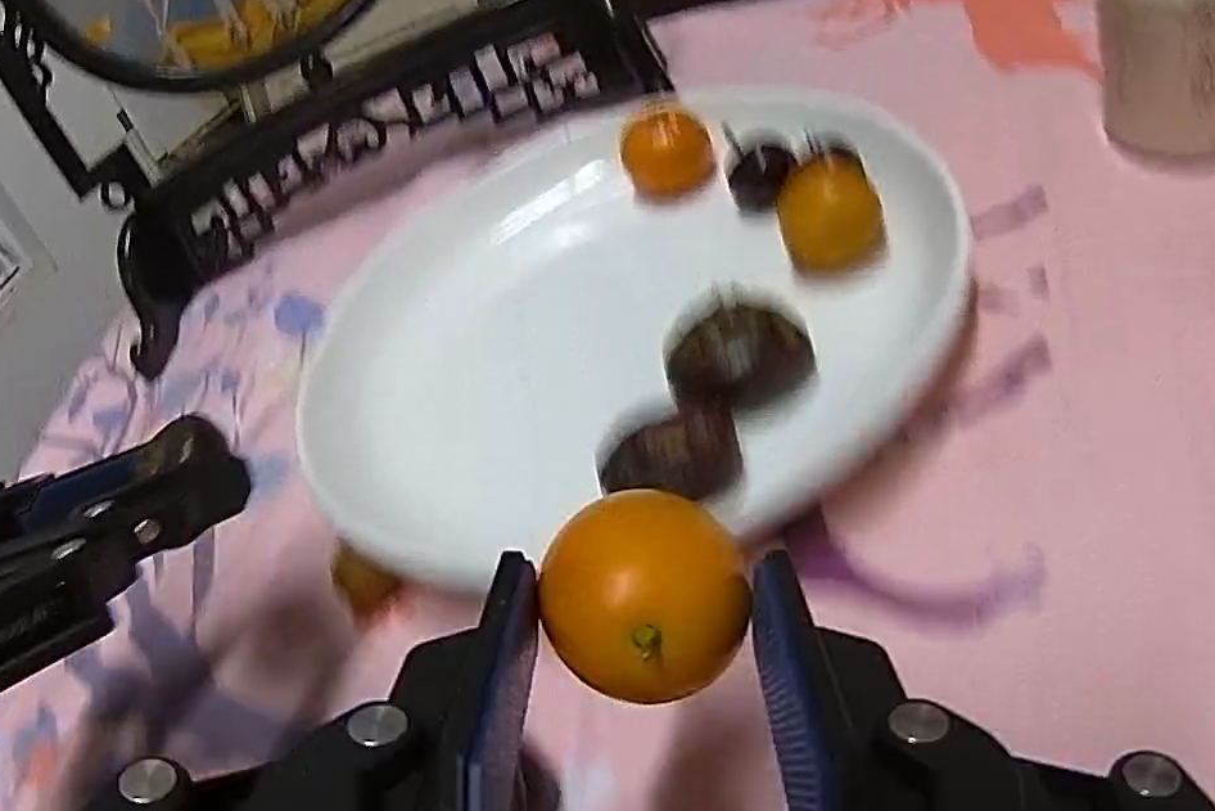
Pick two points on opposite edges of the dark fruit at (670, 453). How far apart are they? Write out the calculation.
True size ≈ 3.8 cm
Edges: (605, 453), (740, 453)
Apparent size = 740 - 605 = 135 px
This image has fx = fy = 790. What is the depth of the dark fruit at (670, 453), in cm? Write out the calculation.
Depth = focal length · true size / apparent size = 790 · 3.8 / 135 = 22.2 cm
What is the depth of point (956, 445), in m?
0.214
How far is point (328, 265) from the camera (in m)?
0.441
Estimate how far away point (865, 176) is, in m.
0.261
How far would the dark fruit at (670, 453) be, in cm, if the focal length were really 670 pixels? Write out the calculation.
Depth = focal length · true size / apparent size = 670 · 3.8 / 135 = 18.9 cm
